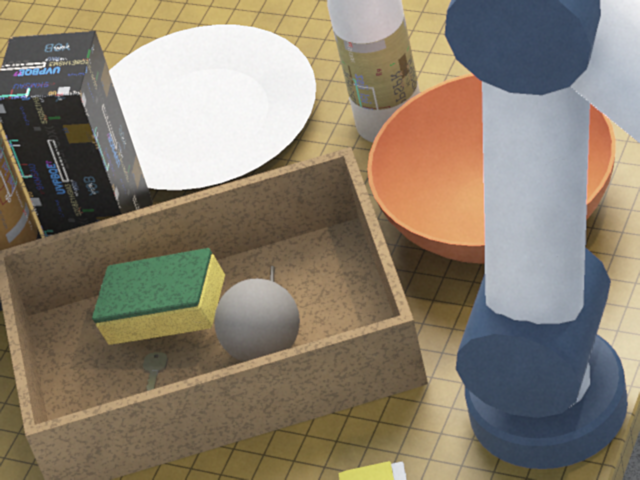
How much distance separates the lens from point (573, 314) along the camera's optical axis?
1588mm

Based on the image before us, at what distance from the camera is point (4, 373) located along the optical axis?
1828mm

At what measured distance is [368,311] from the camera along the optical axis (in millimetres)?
1798

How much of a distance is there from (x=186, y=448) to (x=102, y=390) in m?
0.10

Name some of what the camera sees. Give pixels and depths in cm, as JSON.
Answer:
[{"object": "ball", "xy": [256, 319], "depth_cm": 173.4}, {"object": "box", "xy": [68, 131], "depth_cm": 177.6}]

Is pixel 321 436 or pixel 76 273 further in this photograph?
pixel 76 273

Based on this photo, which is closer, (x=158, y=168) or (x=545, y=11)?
(x=545, y=11)

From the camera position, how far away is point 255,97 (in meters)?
2.00

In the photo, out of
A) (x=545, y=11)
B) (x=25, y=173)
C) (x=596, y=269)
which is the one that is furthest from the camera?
(x=25, y=173)

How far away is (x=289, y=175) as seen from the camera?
1.82 metres

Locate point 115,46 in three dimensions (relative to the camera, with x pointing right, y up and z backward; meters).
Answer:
(-0.188, 0.178, -2.087)

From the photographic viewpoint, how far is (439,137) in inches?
74.27

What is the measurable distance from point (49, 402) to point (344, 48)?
37.7 cm

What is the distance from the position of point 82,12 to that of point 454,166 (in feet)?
1.45

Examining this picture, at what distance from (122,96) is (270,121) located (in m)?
0.14

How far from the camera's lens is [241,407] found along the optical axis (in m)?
1.71

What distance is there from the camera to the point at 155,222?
1.82 meters

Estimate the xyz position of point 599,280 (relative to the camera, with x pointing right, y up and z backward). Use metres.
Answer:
(0.201, -0.029, -1.629)
